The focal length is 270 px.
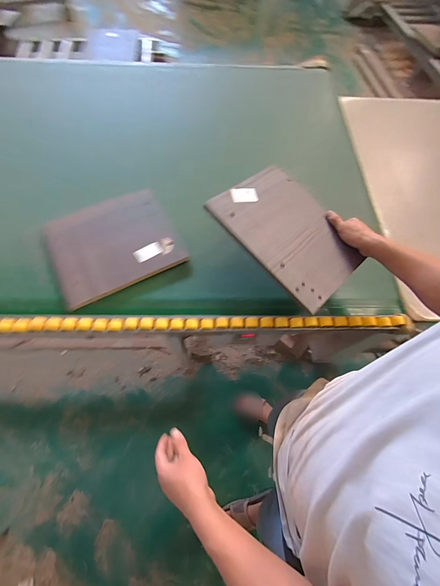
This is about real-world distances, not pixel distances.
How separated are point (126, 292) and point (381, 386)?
59.3 centimetres

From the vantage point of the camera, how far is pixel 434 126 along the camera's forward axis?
1186mm

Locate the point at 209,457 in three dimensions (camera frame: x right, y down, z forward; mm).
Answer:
(-49, 759, 1233)

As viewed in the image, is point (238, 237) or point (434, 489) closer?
point (434, 489)

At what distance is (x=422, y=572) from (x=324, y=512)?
0.170 metres

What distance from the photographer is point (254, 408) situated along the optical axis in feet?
4.461

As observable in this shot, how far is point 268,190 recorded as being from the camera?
68.6 centimetres

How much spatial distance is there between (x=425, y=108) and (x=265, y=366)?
1.410 m

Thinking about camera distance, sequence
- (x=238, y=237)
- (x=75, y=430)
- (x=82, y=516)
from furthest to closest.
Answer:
1. (x=75, y=430)
2. (x=82, y=516)
3. (x=238, y=237)

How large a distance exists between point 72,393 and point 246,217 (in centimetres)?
127.7

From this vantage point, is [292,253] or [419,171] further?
[419,171]

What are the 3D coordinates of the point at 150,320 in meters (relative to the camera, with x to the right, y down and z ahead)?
(-0.166, 0.066, 0.641)

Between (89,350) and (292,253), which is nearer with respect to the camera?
(292,253)

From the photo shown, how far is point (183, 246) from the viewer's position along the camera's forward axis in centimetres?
77.0

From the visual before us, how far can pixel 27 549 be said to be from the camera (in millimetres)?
1093

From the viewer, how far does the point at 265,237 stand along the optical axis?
0.623 meters

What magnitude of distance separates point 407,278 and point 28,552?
5.525ft

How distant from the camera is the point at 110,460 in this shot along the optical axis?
1.234 m

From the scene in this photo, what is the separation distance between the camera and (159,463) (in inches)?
18.76

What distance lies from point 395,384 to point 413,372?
0.024 m

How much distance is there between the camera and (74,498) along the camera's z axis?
3.828ft

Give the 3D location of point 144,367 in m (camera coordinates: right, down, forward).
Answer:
(-0.403, 0.398, 1.427)

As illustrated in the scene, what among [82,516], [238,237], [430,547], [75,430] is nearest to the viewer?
[430,547]
